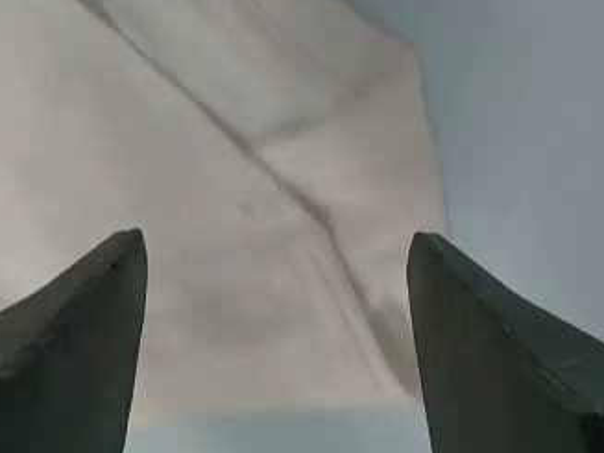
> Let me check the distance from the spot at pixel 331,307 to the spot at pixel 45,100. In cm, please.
Looks like 13 cm.
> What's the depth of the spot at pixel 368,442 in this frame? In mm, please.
The camera is 260 mm from the spot at pixel 368,442.
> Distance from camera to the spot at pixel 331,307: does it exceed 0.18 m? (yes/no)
yes
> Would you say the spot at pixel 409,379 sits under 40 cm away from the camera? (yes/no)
yes
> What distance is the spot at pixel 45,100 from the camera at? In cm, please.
The depth is 26 cm.
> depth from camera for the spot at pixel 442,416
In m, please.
Somewhere near 0.12 m.
